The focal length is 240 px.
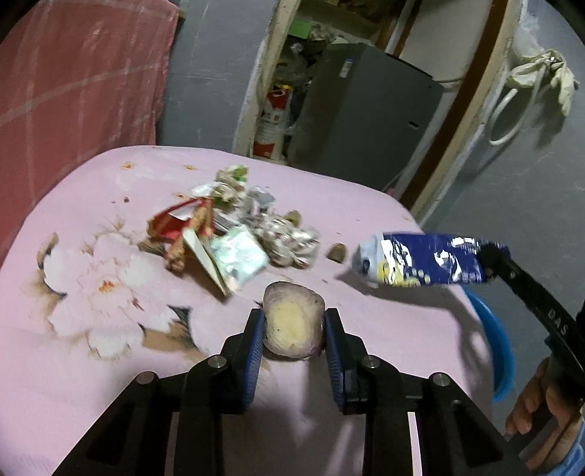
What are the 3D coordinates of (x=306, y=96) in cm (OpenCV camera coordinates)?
(8.7, -86.2, 128.5)

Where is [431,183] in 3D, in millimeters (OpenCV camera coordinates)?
(542, -221, 815)

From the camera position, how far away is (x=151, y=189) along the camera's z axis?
18.8 centimetres

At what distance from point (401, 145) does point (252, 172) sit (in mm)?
1059

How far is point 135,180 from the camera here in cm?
18.8

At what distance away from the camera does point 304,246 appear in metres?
0.173

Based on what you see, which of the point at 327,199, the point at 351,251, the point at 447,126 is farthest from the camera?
the point at 447,126

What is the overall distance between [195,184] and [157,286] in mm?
125

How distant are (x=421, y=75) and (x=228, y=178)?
1.139 m

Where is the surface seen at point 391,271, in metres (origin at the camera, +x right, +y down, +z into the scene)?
(0.071, 0.023, 0.160)

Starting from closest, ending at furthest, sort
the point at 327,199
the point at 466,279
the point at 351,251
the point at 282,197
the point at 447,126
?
1. the point at 466,279
2. the point at 351,251
3. the point at 282,197
4. the point at 327,199
5. the point at 447,126

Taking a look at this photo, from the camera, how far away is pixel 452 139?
27.59 inches

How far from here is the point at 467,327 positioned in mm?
176

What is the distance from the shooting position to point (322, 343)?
112mm

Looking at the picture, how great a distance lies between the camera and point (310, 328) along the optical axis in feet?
0.374

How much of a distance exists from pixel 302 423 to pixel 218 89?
64.9 cm

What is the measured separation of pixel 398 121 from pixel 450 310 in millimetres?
1065

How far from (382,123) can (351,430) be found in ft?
3.784

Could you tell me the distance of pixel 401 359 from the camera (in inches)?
5.17

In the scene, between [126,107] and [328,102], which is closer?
[126,107]

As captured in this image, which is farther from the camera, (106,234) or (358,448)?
(106,234)

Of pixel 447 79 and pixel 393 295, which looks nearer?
pixel 393 295

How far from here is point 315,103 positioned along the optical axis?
3.774 ft
